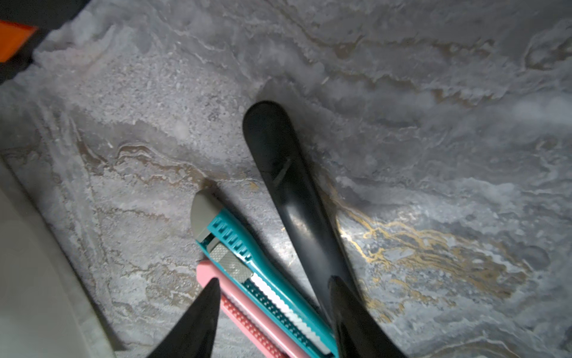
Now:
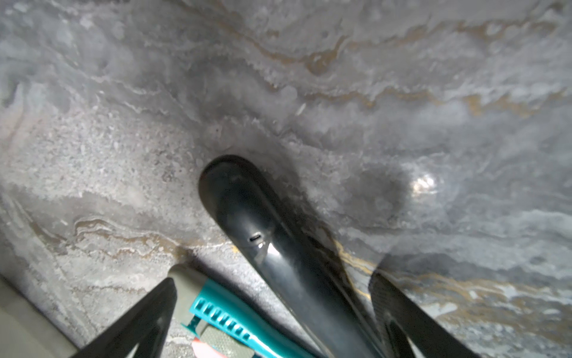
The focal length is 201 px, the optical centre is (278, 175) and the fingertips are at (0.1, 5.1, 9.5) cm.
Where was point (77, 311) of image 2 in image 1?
[92, 233]
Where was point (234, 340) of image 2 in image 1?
[238, 259]
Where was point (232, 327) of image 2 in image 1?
[238, 248]
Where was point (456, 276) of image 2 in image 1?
[415, 225]
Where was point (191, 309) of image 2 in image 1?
[209, 226]
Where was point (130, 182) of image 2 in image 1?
[180, 117]
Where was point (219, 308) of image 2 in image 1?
[231, 229]
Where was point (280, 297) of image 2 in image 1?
[283, 223]
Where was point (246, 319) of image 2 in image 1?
[250, 245]
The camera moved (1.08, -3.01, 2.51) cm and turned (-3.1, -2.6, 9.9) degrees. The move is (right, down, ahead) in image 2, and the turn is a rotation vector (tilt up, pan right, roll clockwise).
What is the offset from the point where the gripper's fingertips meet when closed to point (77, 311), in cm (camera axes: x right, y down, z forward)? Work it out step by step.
Match in image 1: (92, 233)
Lens distortion: small
Without the rotation = (92, 233) rotated by (3.1, 2.6, -9.9) degrees = (122, 248)
Parallax in y = 248 - 311 = -63 px
Pixels from centre = 248 - 175 = 73 px
Depth = (focal length * move down - pixels from centre * move ahead) / parallax = (201 * (-3.01) - 73 * 2.51) / (-63) = (-605.01 - 183.23) / (-63) = -788.24 / (-63) = 12.5 cm
Right of the camera: about -12.5 cm
Down from the camera: about 7.9 cm
From the fingertips = (right, down, depth) - fingertips = (-12.5, 7.9, 12.5) - (0.1, 5.1, 9.5) = (-12.6, 2.8, 3.0) cm
Is that point where the fingertips would close? no
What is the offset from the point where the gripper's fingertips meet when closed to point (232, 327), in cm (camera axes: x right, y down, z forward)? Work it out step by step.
Match in image 1: (238, 248)
Lens distortion: small
Without the rotation = (238, 248) rotated by (3.1, 2.6, -9.9) degrees = (260, 240)
Parallax in y = 240 - 327 = -87 px
Pixels from centre = 240 - 175 = 65 px
Depth = (focal length * move down - pixels from centre * move ahead) / parallax = (201 * (-3.01) - 65 * 2.51) / (-87) = (-605.01 - 163.15) / (-87) = -768.16 / (-87) = 8.8 cm
Right of the camera: about -2.0 cm
Down from the camera: about 6.2 cm
From the fingertips = (right, down, depth) - fingertips = (-2.0, 6.2, 8.8) - (0.1, 5.1, 9.5) = (-2.1, 1.1, -0.7) cm
Is that point where the fingertips would close? maybe
